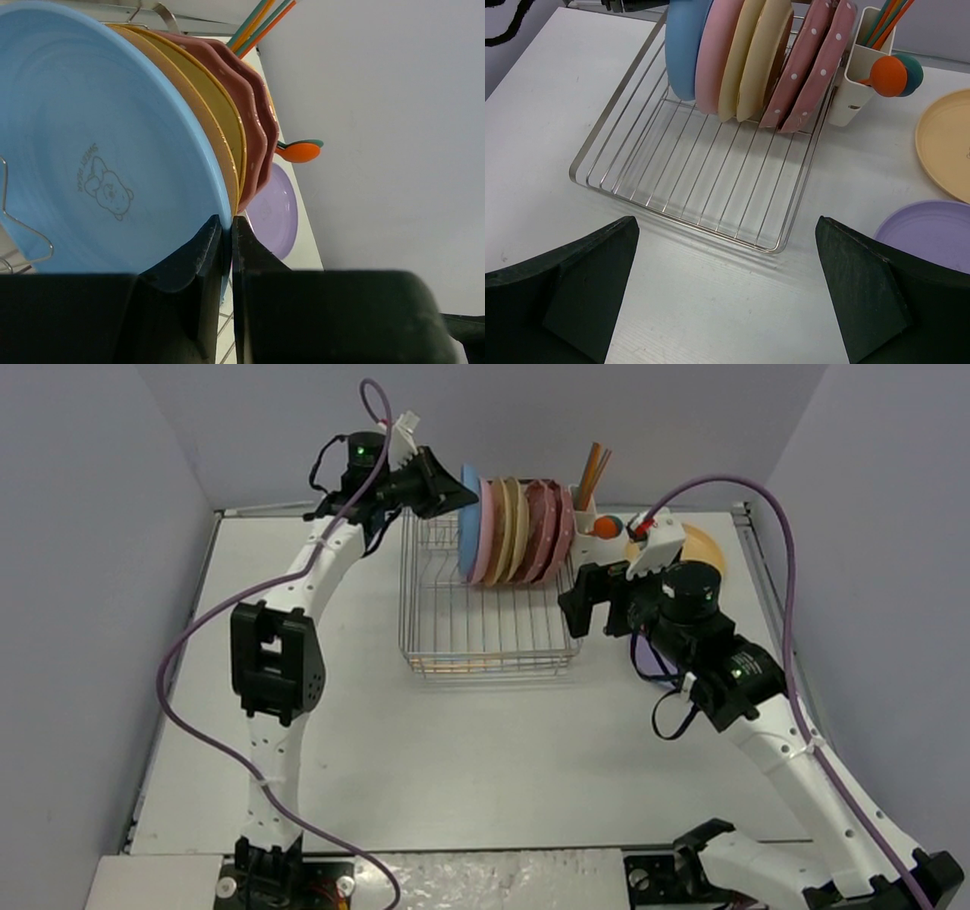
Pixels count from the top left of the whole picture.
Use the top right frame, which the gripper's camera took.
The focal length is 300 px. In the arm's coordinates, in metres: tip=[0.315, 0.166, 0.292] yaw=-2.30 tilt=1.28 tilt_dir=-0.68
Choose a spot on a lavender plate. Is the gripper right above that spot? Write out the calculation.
Lavender plate: at (932, 234)
Going straight down, the gripper lands at: (761, 282)
Error right in the image: about 0.233 m
Error up in the image: about 0.056 m
Image right, in the arm's axes = (cos(yaw), sin(yaw)) = (cos(-2.30), sin(-2.30)) = (-0.666, -0.746)
Image up, in the arm's axes = (-sin(yaw), cos(yaw)) = (0.746, -0.666)
Move = error right * image right + error up * image up = 0.233 * (-0.666, -0.746) + 0.056 * (0.746, -0.666) = (-0.113, -0.211) m
New position = tip + move = (0.315, 0.166) + (-0.113, -0.211) = (0.202, -0.045) m
Length of the move = sqrt((-0.113)^2 + (-0.211)^2) = 0.239 m
Lined up (within 0.02 m)? 0.239 >= 0.02, so no
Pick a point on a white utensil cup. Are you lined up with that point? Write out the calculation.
White utensil cup: at (856, 68)
Going straight down, the gripper lands at: (761, 282)
Error right in the image: about 0.142 m
Error up in the image: about 0.245 m
Image right, in the arm's axes = (cos(yaw), sin(yaw)) = (cos(-2.30), sin(-2.30)) = (-0.666, -0.746)
Image up, in the arm's axes = (-sin(yaw), cos(yaw)) = (0.746, -0.666)
Move = error right * image right + error up * image up = 0.142 * (-0.666, -0.746) + 0.245 * (0.746, -0.666) = (0.088, -0.269) m
New position = tip + move = (0.315, 0.166) + (0.088, -0.269) = (0.403, -0.103) m
Length of the move = sqrt(0.088^2 + (-0.269)^2) = 0.283 m
Lined up (within 0.02 m)? 0.283 >= 0.02, so no
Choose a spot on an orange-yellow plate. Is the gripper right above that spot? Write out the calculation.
Orange-yellow plate: at (946, 145)
Going straight down, the gripper lands at: (761, 282)
Error right in the image: about 0.285 m
Error up in the image: about 0.188 m
Image right, in the arm's axes = (cos(yaw), sin(yaw)) = (cos(-2.30), sin(-2.30)) = (-0.666, -0.746)
Image up, in the arm's axes = (-sin(yaw), cos(yaw)) = (0.746, -0.666)
Move = error right * image right + error up * image up = 0.285 * (-0.666, -0.746) + 0.188 * (0.746, -0.666) = (-0.050, -0.338) m
New position = tip + move = (0.315, 0.166) + (-0.050, -0.338) = (0.265, -0.172) m
Length of the move = sqrt((-0.050)^2 + (-0.338)^2) = 0.342 m
Lined up (within 0.02 m)? 0.342 >= 0.02, so no
